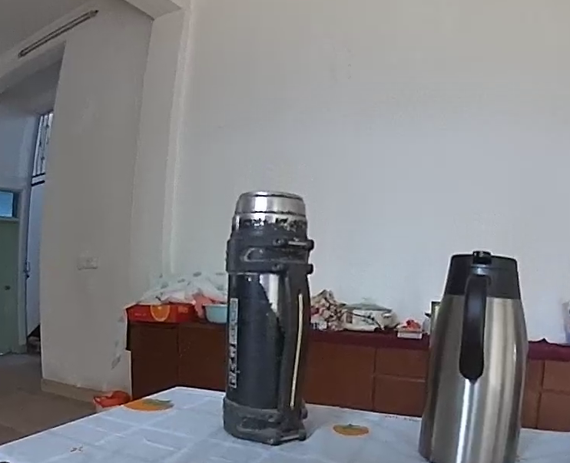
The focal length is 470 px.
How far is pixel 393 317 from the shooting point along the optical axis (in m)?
2.508

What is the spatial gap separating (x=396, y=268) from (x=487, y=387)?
2.195 metres

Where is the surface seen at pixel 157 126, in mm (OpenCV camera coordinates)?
(-963, -841, 3488)

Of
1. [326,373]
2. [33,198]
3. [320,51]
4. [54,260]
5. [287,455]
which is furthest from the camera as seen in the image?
[33,198]

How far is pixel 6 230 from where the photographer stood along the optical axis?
5776 mm

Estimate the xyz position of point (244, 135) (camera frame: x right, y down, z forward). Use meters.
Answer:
(-0.276, -0.670, 3.204)

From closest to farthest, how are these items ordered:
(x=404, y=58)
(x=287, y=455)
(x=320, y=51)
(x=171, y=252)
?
(x=287, y=455), (x=404, y=58), (x=320, y=51), (x=171, y=252)

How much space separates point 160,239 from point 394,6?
2.291 meters

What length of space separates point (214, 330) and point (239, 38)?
2157 millimetres

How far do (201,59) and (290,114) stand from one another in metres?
0.967

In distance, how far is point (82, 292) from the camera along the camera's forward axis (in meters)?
3.668

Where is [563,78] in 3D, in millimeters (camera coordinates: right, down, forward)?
(1591, -1012, 2353)

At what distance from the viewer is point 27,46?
4.628 metres

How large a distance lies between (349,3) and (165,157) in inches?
67.34

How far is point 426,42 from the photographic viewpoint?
2.739 meters

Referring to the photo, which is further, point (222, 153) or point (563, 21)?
point (222, 153)

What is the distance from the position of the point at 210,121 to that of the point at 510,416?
3150mm

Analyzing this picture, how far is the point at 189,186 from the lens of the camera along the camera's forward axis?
3.357 metres

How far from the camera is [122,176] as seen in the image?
360.2 cm

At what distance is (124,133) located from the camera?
144.33 inches

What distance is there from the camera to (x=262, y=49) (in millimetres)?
3235

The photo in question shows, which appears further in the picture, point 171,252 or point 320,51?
point 171,252
